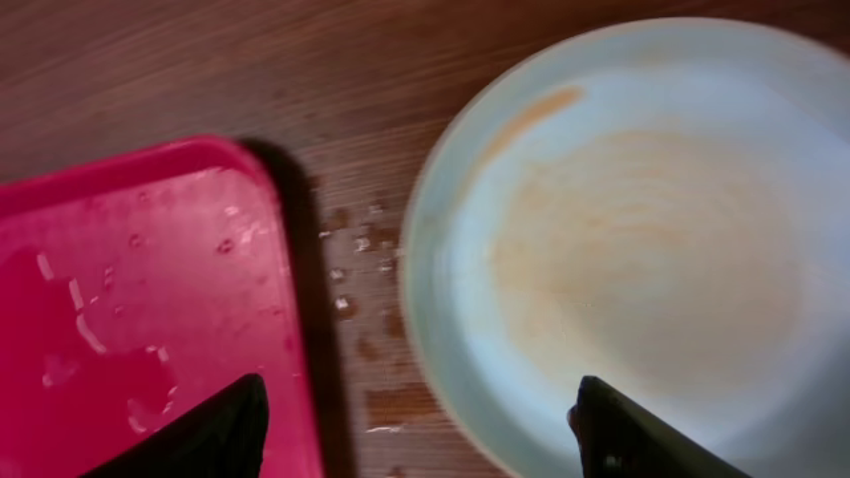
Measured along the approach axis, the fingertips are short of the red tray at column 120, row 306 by 14.7 cm.
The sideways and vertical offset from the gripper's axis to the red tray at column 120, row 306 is 18.5 cm to the left and 7.6 cm down.
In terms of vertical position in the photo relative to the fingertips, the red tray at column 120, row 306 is further up.
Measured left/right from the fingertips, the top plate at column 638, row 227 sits 9.3 cm to the right.
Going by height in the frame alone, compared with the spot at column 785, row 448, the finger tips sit higher.
